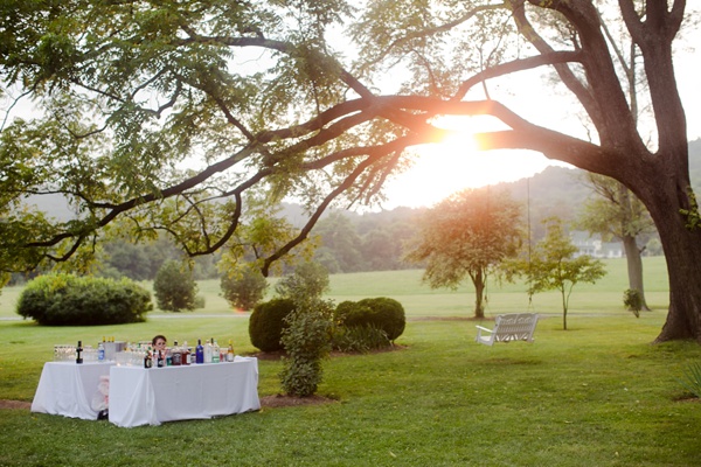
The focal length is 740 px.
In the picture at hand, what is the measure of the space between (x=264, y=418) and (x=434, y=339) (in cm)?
1467

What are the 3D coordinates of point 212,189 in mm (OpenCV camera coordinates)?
(-3278, -1037, 17500)

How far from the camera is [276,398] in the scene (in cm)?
1188

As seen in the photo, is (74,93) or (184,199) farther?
(184,199)

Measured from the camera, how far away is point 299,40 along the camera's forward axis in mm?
14297

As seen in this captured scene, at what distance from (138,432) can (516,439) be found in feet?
15.3

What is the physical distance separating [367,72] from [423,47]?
1546 mm

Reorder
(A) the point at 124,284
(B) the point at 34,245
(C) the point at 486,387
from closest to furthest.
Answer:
(C) the point at 486,387, (B) the point at 34,245, (A) the point at 124,284

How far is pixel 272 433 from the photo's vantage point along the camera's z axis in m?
9.16

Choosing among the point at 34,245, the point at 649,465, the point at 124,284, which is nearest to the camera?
the point at 649,465

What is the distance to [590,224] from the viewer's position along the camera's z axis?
138ft

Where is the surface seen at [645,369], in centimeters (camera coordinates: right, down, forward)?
(562, 259, 1408)

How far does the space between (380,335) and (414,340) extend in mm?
3451

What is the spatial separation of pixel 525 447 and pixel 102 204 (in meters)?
10.9

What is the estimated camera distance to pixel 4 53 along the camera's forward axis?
1372 cm

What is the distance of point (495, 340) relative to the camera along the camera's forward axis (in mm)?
17172

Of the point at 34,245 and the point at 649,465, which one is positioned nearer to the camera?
the point at 649,465

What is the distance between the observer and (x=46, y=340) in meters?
28.2

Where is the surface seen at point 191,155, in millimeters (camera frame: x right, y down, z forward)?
(-3152, -1536, 14609)

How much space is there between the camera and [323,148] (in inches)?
807

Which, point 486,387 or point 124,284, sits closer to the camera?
point 486,387

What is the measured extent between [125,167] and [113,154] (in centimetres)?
48

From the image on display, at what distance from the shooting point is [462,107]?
16.8 metres
